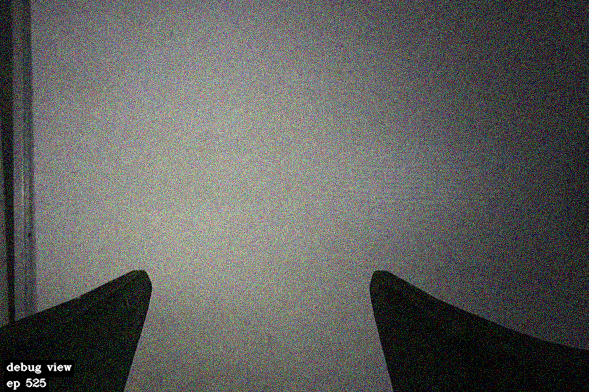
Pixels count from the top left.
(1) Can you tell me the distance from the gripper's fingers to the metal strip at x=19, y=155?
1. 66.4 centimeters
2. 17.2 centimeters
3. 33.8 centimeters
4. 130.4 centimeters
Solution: 3
